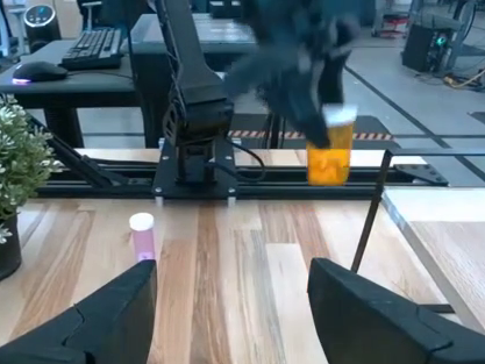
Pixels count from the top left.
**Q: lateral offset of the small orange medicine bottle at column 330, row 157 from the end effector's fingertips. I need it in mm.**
115 millimeters to the right

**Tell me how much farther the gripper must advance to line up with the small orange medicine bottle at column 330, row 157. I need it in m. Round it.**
0.26 meters

